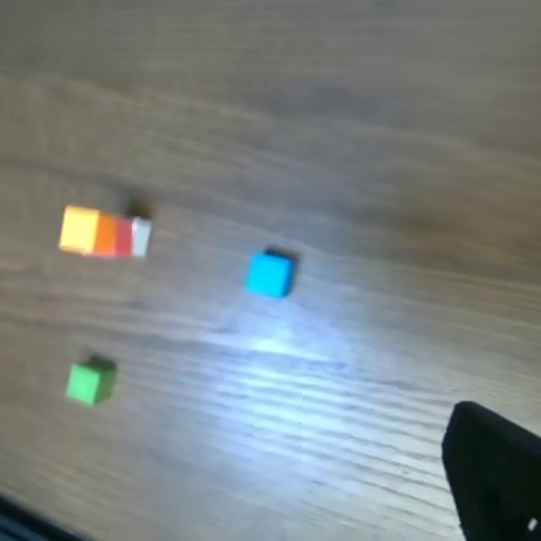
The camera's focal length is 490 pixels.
If the screen darkens row by row starting at the top, which of the blue cube at (269, 274) or the green cube at (90, 380) goes dark first?
the blue cube

Panning which way, right or left, would carry the green cube at (90, 380) out of view before it ever reaches the centre?
right

If the green cube at (90, 380) tows the blue cube at (269, 274) behind it, which way is the pair heading in the image, right or left?
left

